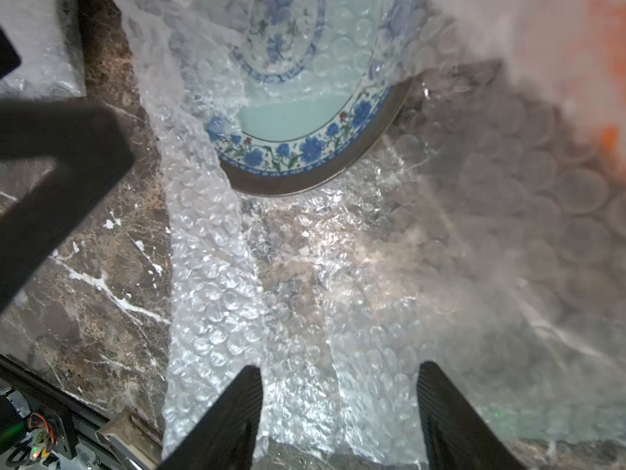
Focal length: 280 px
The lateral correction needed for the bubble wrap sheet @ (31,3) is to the left.
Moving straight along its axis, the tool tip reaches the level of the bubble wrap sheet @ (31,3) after 0.13 metres.
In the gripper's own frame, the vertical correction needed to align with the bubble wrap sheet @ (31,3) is 0.12 metres up.
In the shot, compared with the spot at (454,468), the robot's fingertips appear higher.
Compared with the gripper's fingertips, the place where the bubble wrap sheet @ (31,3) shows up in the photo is higher.
